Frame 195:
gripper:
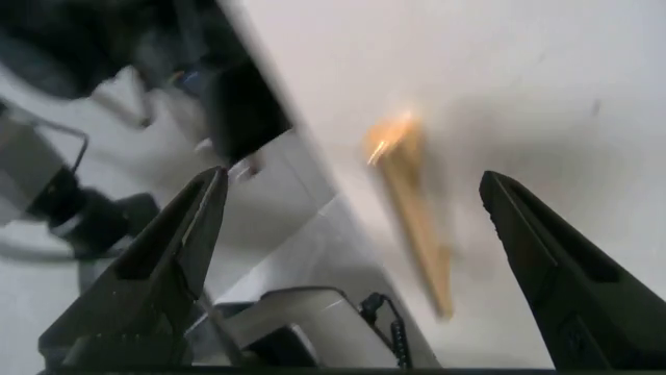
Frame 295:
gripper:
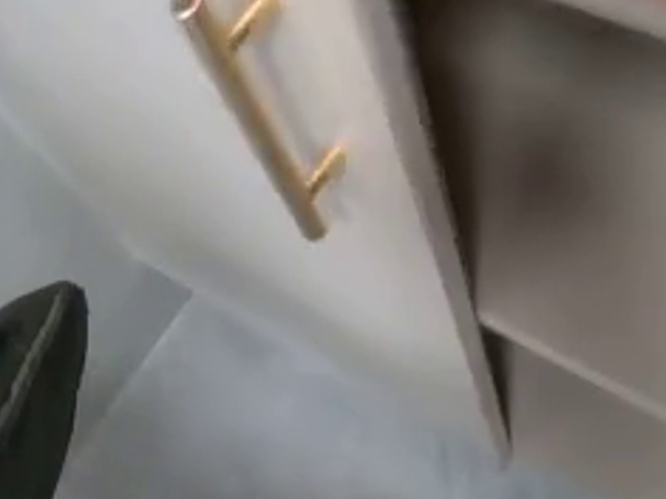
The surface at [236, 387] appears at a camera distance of 100.5 centimetres.
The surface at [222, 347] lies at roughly 103.1 centimetres from the camera.
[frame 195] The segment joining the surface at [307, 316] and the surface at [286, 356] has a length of 9.0 centimetres.
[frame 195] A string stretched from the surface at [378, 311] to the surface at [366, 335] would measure 7.5 centimetres.
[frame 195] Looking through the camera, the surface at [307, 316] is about 73.4 centimetres away.
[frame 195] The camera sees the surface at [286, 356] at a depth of 68.2 centimetres.
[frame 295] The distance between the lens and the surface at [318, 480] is 93.7 centimetres.
